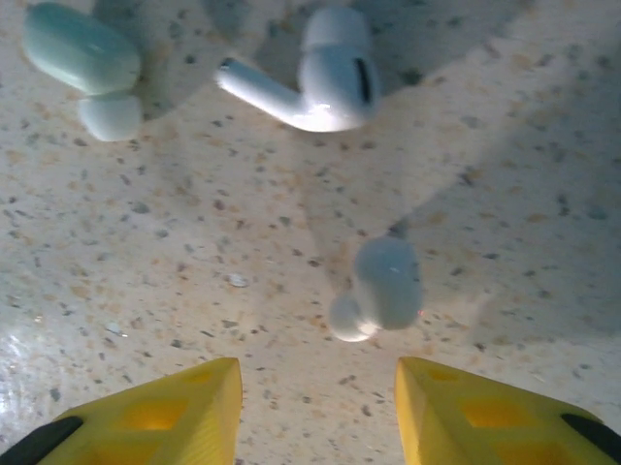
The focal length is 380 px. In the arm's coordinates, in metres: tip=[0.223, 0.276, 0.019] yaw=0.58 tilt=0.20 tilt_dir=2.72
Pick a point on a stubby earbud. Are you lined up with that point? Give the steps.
Stubby earbud: pixel (382, 286)
Going straight down, the gripper lands at: (321, 354)
Offset right in the image ≈ 0.015 m
Offset up in the image ≈ 0.025 m
Image right, in the arm's axes = (cos(yaw), sin(yaw)) = (cos(0.58), sin(0.58)) = (0.836, 0.548)
Image up, in the arm's axes = (-sin(yaw), cos(yaw)) = (-0.548, 0.836)
Move = offset right × image right + offset up × image up = 0.015 × (0.836, 0.548) + 0.025 × (-0.548, 0.836) = (-0.001, 0.029) m
Target = tip + move = (0.223, 0.276) + (-0.001, 0.029) = (0.222, 0.305) m
Length of the move = √((-0.001)² + 0.029²) = 0.029 m
Lined up (within 0.02 m)? 0.029 ≥ 0.02, so no
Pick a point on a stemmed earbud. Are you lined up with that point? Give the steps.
Stemmed earbud: pixel (320, 82)
Going straight down, the gripper lands at: (321, 354)
Offset right in the image ≈ 0.002 m
Offset up in the image ≈ 0.067 m
Image right, in the arm's axes = (cos(yaw), sin(yaw)) = (cos(0.58), sin(0.58)) = (0.836, 0.548)
Image up, in the arm's axes = (-sin(yaw), cos(yaw)) = (-0.548, 0.836)
Move = offset right × image right + offset up × image up = 0.002 × (0.836, 0.548) + 0.067 × (-0.548, 0.836) = (-0.035, 0.057) m
Target = tip + move = (0.223, 0.276) + (-0.035, 0.057) = (0.188, 0.333) m
Length of the move = √((-0.035)² + 0.057²) = 0.067 m
Lined up (within 0.02 m)? 0.067 ≥ 0.02, so no
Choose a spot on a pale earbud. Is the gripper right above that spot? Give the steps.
Pale earbud: pixel (82, 58)
Going straight down, the gripper lands at: (321, 354)
Offset right in the image ≈ -0.043 m
Offset up in the image ≈ 0.073 m
Image right, in the arm's axes = (cos(yaw), sin(yaw)) = (cos(0.58), sin(0.58)) = (0.836, 0.548)
Image up, in the arm's axes = (-sin(yaw), cos(yaw)) = (-0.548, 0.836)
Move = offset right × image right + offset up × image up = -0.043 × (0.836, 0.548) + 0.073 × (-0.548, 0.836) = (-0.076, 0.037) m
Target = tip + move = (0.223, 0.276) + (-0.076, 0.037) = (0.147, 0.313) m
Length of the move = √((-0.076)² + 0.037²) = 0.085 m
Lined up (within 0.02 m)? 0.085 ≥ 0.02, so no
